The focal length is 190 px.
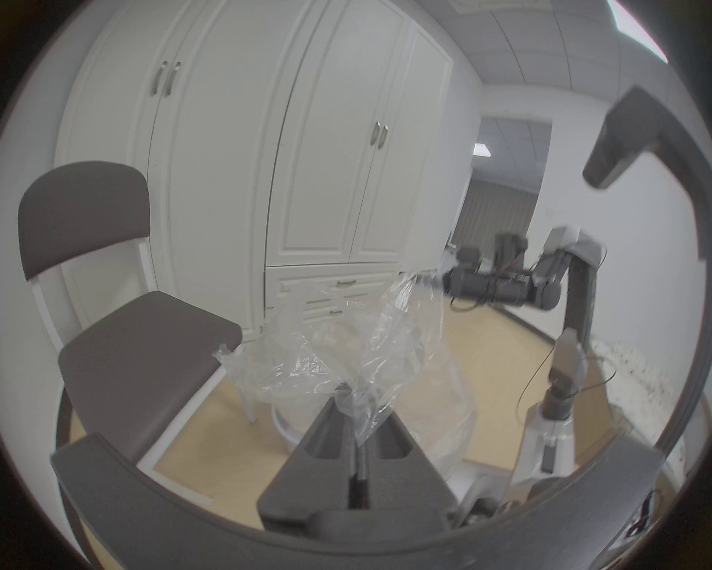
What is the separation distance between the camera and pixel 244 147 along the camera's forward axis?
18.11 inches

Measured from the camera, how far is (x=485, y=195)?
218.17 inches

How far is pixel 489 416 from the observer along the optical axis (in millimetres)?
714

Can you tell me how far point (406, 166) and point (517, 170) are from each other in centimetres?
544.1

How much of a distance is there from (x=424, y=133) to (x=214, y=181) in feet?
3.216

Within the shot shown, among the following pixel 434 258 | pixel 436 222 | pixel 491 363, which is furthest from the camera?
pixel 434 258

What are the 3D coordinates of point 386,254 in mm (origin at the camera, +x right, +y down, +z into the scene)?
(178, -178, 1080)

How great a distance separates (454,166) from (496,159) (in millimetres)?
3590

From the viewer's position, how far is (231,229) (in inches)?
22.05

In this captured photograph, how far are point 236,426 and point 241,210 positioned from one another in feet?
2.441

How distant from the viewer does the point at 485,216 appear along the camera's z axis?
18.782 ft

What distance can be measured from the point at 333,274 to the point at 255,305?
37.3cm

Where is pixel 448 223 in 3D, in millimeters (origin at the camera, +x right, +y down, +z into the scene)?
(1262, -841, 2383)

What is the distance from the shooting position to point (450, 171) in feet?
6.250

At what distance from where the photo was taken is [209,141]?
389 millimetres

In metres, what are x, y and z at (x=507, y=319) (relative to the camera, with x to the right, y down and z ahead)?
(1.772, 0.388, 1.868)

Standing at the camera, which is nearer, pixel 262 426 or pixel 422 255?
pixel 262 426

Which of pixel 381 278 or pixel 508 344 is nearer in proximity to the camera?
pixel 381 278

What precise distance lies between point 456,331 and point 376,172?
4.306 ft

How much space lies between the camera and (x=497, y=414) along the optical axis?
0.726m

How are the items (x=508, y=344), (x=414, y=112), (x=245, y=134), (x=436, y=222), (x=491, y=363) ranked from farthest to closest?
(x=436, y=222)
(x=508, y=344)
(x=491, y=363)
(x=414, y=112)
(x=245, y=134)

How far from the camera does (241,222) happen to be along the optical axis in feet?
1.877
